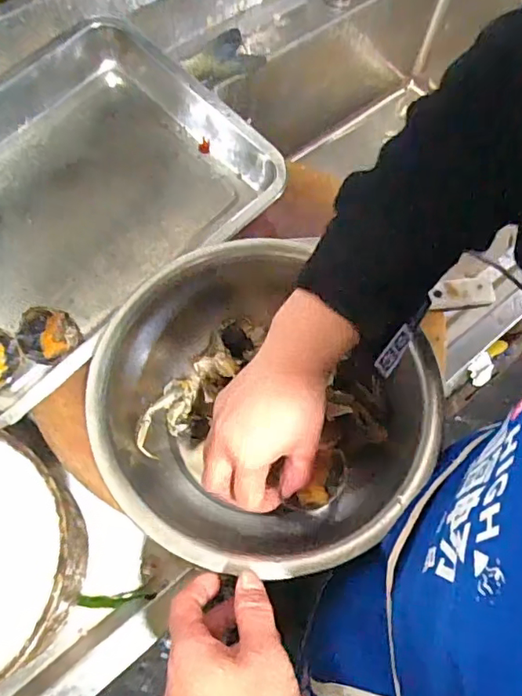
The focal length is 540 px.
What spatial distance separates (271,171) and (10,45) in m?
0.323

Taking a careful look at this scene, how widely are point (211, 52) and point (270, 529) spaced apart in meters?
0.596

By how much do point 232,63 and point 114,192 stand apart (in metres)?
0.276

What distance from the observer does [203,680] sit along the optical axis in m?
0.274

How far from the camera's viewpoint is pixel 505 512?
0.221 metres

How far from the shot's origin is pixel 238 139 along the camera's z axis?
55.6cm

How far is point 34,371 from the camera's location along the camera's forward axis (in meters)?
0.498

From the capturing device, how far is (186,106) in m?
0.580

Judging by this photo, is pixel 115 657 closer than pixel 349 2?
Yes

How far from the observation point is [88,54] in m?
0.601

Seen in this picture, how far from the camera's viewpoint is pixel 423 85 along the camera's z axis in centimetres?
105.8

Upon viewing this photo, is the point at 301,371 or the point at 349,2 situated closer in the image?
the point at 301,371

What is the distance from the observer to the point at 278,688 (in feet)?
0.893

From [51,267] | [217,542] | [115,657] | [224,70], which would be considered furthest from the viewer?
[224,70]

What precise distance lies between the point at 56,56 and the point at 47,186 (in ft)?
0.500

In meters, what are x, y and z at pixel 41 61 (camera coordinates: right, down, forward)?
(-0.240, -0.313, 0.590)

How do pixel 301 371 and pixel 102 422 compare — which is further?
pixel 102 422

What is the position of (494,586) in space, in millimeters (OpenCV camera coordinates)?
(89, 91, 206)

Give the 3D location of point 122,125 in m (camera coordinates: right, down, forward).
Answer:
(-0.154, -0.247, 0.599)

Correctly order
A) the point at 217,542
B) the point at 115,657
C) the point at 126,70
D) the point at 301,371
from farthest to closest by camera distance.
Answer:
the point at 126,70 > the point at 115,657 > the point at 217,542 > the point at 301,371

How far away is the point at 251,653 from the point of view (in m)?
0.286

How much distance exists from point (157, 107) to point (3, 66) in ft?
0.560

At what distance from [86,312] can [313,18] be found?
1.847ft
